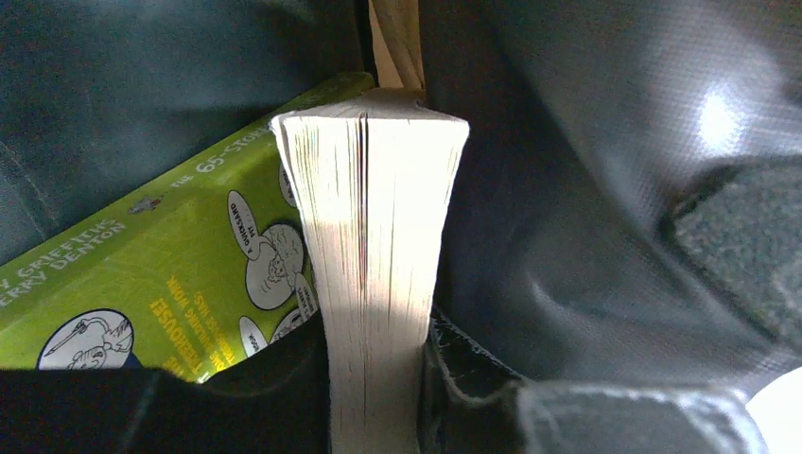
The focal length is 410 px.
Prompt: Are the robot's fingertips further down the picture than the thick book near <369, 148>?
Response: Yes.

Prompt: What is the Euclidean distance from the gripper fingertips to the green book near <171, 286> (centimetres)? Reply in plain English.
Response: The green book near <171, 286> sits 6.9 centimeters from the gripper's fingertips.

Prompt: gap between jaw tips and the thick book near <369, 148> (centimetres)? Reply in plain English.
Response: The thick book near <369, 148> is located 8.2 centimeters from the end effector's fingertips.

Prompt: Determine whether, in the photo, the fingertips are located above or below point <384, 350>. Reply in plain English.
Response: In the photo, the fingertips are above point <384, 350>.

